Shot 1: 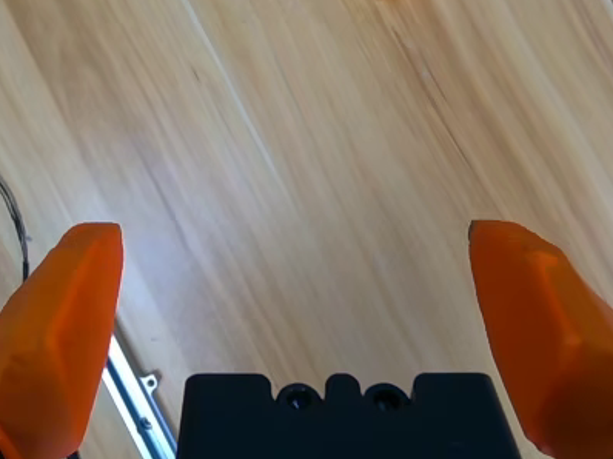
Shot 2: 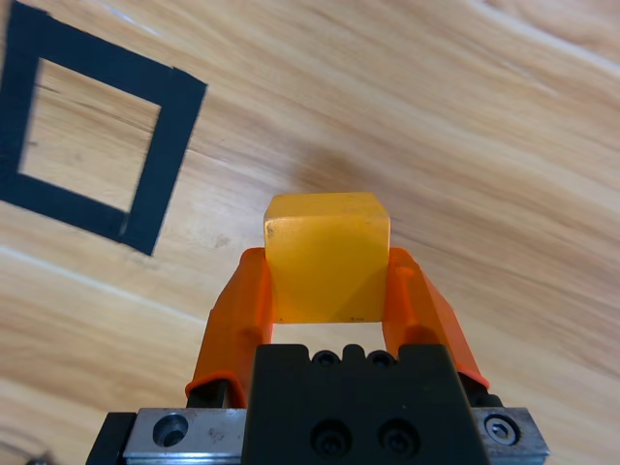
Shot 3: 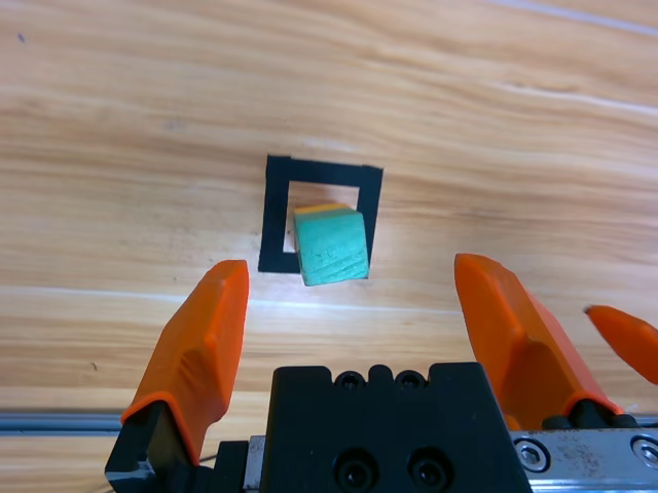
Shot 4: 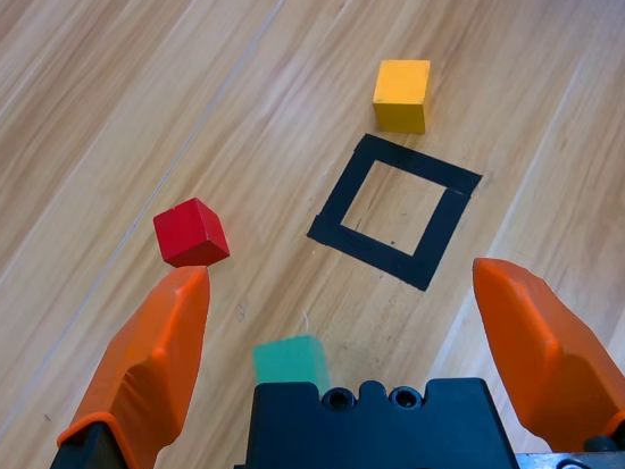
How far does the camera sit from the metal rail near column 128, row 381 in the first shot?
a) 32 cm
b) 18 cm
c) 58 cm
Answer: a) 32 cm
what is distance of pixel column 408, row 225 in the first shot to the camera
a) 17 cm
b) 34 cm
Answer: b) 34 cm
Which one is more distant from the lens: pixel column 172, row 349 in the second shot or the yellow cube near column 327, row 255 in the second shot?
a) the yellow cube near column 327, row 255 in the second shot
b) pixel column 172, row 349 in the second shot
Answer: b) pixel column 172, row 349 in the second shot
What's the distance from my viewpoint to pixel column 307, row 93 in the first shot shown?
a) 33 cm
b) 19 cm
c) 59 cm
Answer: a) 33 cm
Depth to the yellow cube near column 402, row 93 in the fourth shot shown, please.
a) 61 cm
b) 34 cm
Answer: b) 34 cm
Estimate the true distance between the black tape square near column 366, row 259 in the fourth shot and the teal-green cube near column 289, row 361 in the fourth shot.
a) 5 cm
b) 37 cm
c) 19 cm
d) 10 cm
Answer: d) 10 cm
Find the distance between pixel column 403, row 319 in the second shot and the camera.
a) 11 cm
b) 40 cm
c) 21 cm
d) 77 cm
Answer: a) 11 cm
